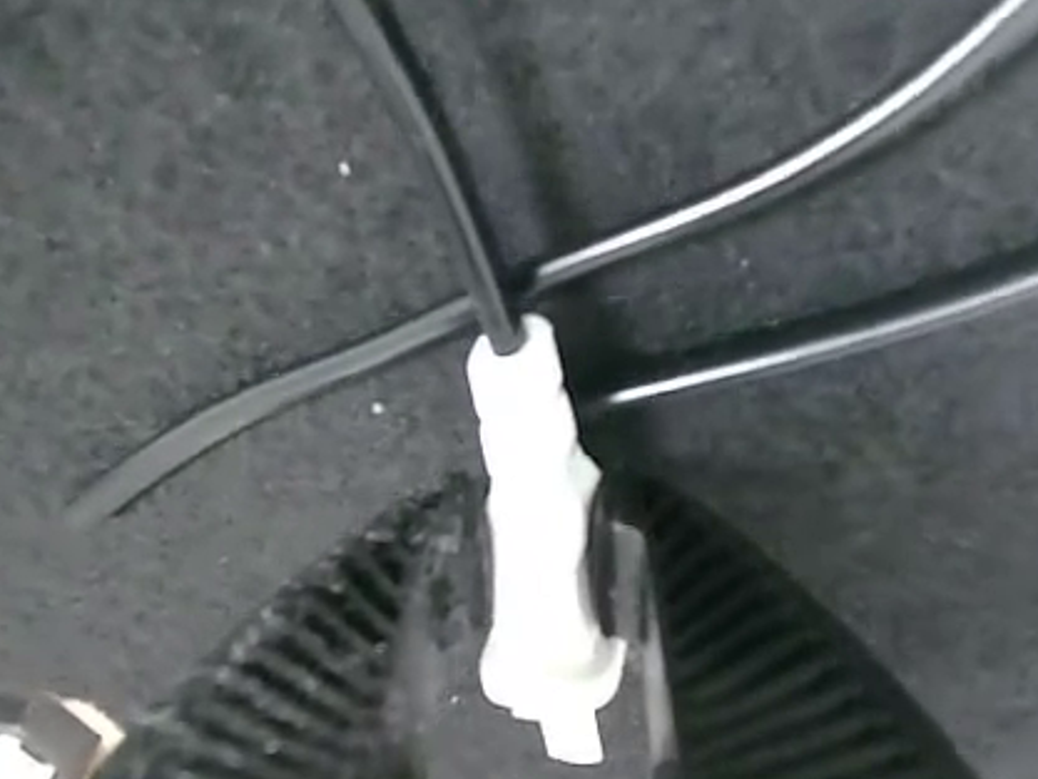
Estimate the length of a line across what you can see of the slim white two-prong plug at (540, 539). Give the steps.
Real span ≈ 1.3 cm
Edge pixels: (491, 541), (607, 537)
Span in pixels = sqrt((607 - 491)^2 + (541 - 537)^2) = 116 px
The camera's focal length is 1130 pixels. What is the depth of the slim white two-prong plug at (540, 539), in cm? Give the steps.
Distance = focal length * real span / span in pixels = 1130 * 1.3 / 116 = 12.7 cm
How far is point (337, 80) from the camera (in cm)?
10.2
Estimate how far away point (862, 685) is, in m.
0.096
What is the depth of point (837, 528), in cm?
12.3
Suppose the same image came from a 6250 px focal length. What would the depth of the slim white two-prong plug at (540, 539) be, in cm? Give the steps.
Distance = focal length * real span / span in pixels = 6250 * 1.3 / 116 = 70.0 cm
